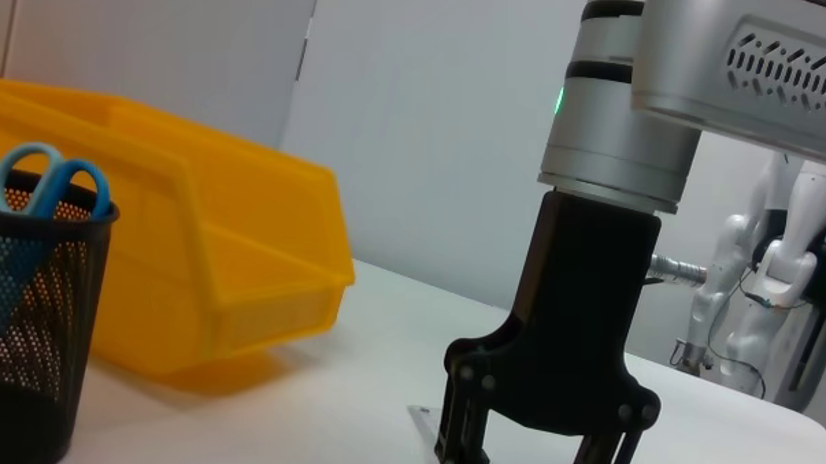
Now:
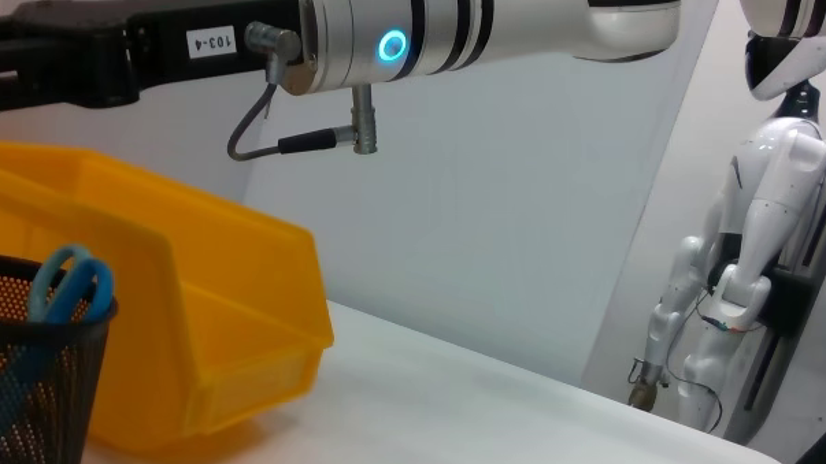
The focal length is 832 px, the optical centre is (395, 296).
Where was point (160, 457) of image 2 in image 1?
[183, 384]
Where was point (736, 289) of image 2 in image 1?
[780, 265]
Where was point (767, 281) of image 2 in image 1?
[813, 257]
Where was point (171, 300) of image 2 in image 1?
[190, 223]
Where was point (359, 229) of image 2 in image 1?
[389, 189]
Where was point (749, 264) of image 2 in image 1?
[795, 240]
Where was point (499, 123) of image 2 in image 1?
[530, 80]
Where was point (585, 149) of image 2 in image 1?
hidden
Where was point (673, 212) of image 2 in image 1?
[717, 191]
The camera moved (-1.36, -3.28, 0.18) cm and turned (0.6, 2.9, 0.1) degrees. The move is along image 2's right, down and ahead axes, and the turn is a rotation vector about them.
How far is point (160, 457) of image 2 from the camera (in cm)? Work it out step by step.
Same point in image 1: (183, 384)
Lens distortion: small
Corrected for the turn = (183, 384) rotated by (-0.6, -2.9, -0.1) degrees = (137, 395)
Shift in y = 395 - 457 = -62 px
Pixels from centre = 395 - 296 = 99 px
Depth = (focal length · move down - pixels from centre · move ahead) / shift = (832 · (-3.28) - 99 · 0.18) / (-62) = (-2728.96 - 17.82) / (-62) = -2746.78 / (-62) = 44.3 cm
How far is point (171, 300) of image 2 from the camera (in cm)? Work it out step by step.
Same point in image 1: (190, 223)
Lens distortion: small
Corrected for the turn = (190, 223) rotated by (-0.6, -2.9, -0.1) degrees = (145, 231)
Shift in y = 231 - 300 = -69 px
Pixels from centre = 231 - 296 = -65 px
Depth = (focal length · move down - pixels from centre · move ahead) / shift = (832 · (-3.28) - (-65) · 0.18) / (-69) = (-2728.96 - (-11.7)) / (-69) = -2717.26 / (-69) = 39.4 cm
